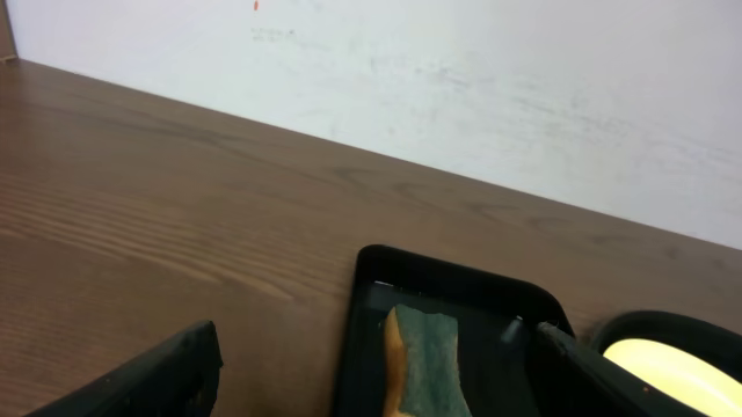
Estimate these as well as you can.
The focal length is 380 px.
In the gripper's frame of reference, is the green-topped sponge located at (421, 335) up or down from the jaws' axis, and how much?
down by 132 mm
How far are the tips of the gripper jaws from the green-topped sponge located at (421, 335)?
194 mm
